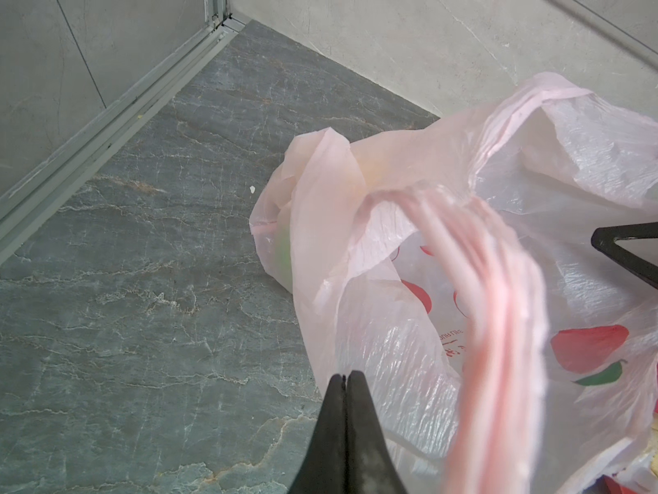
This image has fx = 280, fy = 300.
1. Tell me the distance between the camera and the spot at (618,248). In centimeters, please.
19.1
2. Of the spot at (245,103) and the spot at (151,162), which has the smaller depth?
spot at (151,162)
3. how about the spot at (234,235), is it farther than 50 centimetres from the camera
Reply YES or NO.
NO
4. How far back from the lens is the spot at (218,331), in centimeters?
27.9
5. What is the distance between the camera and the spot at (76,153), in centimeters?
36.2
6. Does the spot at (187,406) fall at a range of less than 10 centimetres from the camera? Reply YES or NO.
NO
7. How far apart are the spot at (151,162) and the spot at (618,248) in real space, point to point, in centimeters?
45.5
